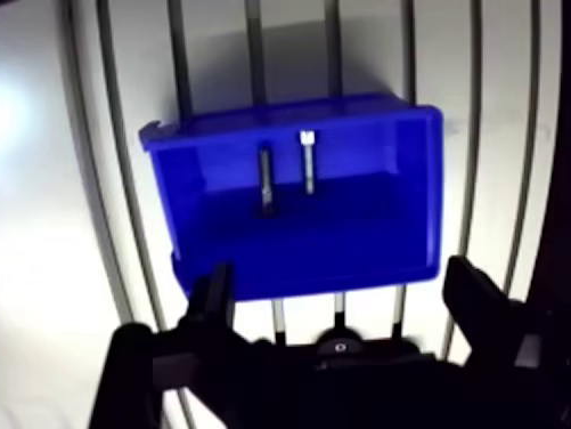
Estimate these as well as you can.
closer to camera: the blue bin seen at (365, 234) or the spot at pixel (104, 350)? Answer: The blue bin seen at (365, 234)
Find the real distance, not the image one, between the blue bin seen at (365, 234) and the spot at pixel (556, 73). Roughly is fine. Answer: 19cm
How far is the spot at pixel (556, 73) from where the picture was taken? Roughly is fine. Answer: 27cm
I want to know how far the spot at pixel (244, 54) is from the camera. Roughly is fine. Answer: 27cm
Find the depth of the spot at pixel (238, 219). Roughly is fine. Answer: 30cm
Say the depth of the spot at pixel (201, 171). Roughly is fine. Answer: 30cm
